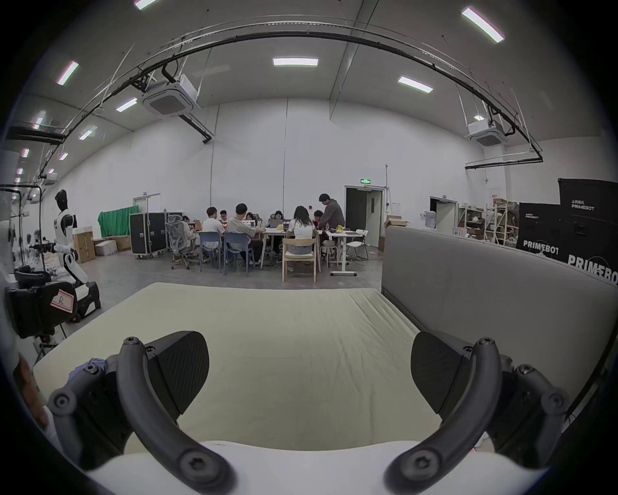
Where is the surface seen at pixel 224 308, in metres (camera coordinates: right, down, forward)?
(-0.530, 0.378, 1.036)

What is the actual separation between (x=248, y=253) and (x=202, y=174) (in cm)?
446.1

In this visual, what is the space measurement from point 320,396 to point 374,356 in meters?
0.301

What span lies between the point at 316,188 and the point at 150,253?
5.543m

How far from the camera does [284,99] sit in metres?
5.239

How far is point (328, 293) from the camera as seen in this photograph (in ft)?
4.378

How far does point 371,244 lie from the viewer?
7.104 meters

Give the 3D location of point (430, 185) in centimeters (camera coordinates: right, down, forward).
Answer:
(502.5, -260.1, 624.4)

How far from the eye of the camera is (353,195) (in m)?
6.628

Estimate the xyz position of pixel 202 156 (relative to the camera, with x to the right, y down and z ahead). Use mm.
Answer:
(-3814, -3293, 5367)

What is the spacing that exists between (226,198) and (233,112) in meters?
3.291

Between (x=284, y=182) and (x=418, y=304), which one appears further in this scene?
(x=284, y=182)

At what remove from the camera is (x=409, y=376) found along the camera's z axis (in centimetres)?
51.0

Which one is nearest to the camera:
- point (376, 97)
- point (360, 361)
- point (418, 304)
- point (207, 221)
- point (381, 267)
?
point (360, 361)

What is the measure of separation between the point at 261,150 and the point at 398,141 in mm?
5173

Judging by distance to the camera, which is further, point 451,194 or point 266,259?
point 451,194

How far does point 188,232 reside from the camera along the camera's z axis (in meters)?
3.347

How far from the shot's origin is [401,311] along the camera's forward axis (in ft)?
3.352

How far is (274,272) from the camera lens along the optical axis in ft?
11.484

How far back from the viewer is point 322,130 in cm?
557.9

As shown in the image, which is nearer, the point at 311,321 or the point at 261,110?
the point at 311,321

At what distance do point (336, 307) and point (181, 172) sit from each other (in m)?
7.252

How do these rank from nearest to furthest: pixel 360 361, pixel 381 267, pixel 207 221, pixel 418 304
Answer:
pixel 360 361
pixel 418 304
pixel 207 221
pixel 381 267
